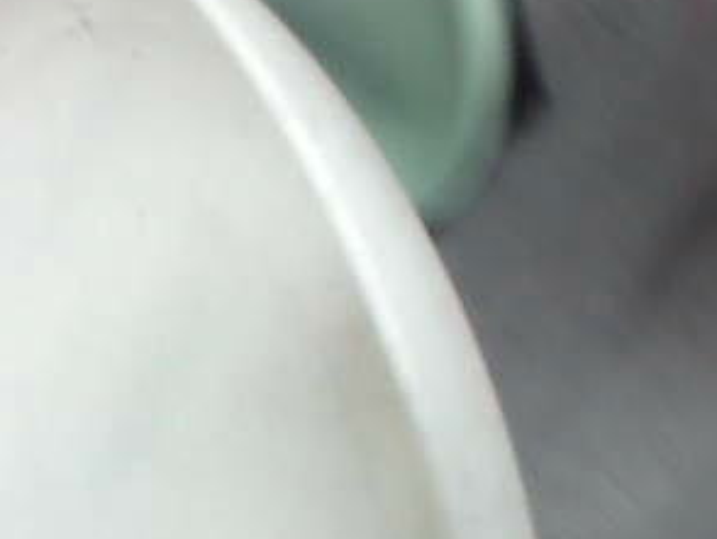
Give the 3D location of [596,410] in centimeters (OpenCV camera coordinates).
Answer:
(8.1, 4.8, 37.3)

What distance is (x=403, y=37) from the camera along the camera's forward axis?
1.205 ft

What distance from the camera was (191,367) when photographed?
0.171 meters

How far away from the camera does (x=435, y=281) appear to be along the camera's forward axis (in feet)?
0.328

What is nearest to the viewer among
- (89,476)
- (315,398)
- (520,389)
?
(315,398)

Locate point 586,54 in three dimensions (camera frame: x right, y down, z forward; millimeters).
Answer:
(88, -83, 430)

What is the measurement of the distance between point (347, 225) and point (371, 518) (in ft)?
0.194

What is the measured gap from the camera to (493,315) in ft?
1.310

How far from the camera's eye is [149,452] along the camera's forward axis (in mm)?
184

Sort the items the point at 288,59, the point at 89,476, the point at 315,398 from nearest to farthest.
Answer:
the point at 288,59
the point at 315,398
the point at 89,476

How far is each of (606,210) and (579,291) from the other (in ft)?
0.108

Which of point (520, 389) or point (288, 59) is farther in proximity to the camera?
point (520, 389)

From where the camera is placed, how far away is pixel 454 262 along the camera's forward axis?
413 mm

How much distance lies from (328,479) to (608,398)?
0.792 ft

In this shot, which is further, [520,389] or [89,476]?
[520,389]

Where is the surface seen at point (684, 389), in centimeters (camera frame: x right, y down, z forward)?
(11.0, 4.0, 36.6)

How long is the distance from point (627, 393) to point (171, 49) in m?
0.256

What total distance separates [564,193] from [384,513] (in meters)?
0.285

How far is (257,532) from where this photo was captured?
0.164 m

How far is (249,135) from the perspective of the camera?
0.146m

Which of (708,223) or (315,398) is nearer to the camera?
(315,398)

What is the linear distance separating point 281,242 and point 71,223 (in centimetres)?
5.6

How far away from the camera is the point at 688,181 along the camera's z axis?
1.298 ft
